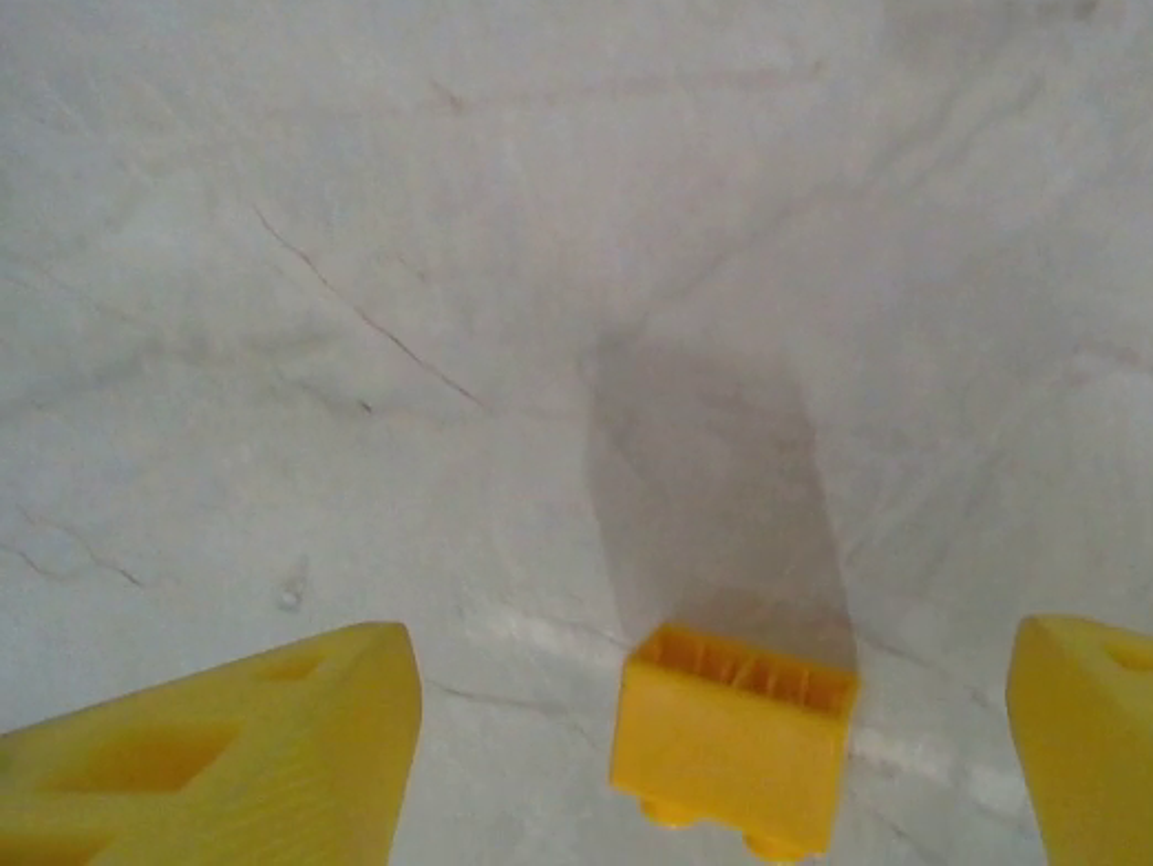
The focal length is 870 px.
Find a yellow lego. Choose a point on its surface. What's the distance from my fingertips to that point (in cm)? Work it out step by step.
Where the fingertips would meet: at (710, 666), depth ≈ 9.3 cm
Yellow lego: at (734, 741), depth ≈ 11.4 cm
Forward = object depth − fingertip depth = 11.4 − 9.3 = 2.1 cm
Right of the fingertips ≈ 0.4 cm
Down from the fingertips ≈ 1.8 cm
Distance = √(forward² + right² + down²) = √(2.1² + 0.4² + 1.8²) = 2.8 cm
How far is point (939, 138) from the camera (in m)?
0.119
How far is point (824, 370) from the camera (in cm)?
12.5
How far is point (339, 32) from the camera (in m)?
0.149
